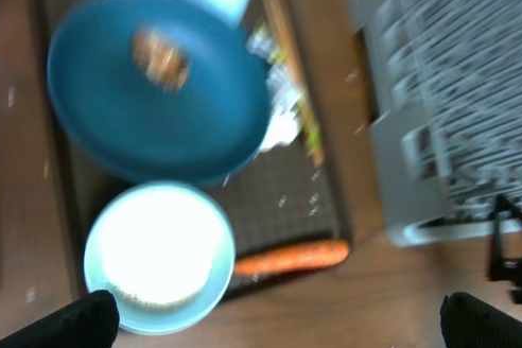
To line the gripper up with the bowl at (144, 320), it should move 113 mm to the left and 151 mm down.
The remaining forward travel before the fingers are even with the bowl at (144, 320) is 135 mm.
